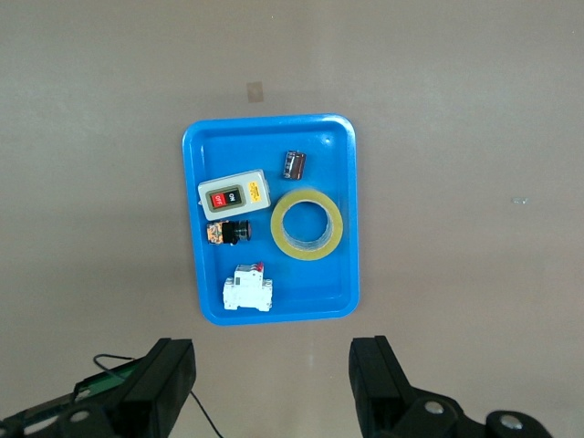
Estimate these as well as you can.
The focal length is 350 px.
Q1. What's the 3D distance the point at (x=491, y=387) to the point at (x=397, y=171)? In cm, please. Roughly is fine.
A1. 46 centimetres.

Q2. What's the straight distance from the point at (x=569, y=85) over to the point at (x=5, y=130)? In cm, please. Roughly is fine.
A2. 89 centimetres.

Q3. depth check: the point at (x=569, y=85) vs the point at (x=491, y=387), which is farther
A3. The point at (x=491, y=387).

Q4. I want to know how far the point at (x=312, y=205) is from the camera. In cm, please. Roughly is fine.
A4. 59 centimetres.

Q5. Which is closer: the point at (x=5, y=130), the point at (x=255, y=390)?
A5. The point at (x=5, y=130).

